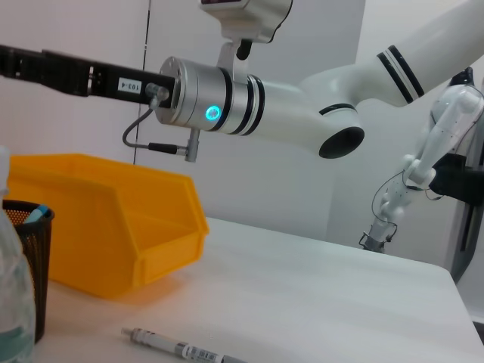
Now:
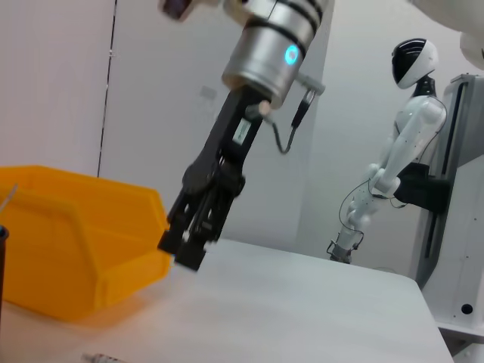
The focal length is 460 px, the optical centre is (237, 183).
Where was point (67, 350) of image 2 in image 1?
[108, 324]
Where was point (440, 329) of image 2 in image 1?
[474, 323]
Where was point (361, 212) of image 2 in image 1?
[394, 203]
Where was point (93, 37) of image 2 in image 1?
[129, 29]
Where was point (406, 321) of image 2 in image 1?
[439, 307]
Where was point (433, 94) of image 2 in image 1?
[471, 83]
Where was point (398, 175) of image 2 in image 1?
[433, 166]
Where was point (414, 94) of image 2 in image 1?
[450, 84]
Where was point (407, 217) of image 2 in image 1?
[443, 210]
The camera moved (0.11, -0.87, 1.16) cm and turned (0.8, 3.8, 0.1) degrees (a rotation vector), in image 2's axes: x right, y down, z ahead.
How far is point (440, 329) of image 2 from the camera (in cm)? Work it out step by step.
Same point in image 1: (474, 323)
Lens distortion: small
Corrected for the turn = (474, 323) rotated by (-0.8, -3.8, -0.1) degrees = (438, 325)
Shift in y = 325 − 329 = -4 px, too small to triangulate
Depth ≈ 190.8 cm
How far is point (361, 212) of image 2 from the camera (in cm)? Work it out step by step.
Same point in image 1: (394, 203)
Lens distortion: small
Corrected for the turn = (394, 203) rotated by (-0.8, -3.8, -0.1) degrees = (361, 209)
Shift in y = 209 − 212 = -3 px, too small to triangulate
Depth ≈ 195.5 cm
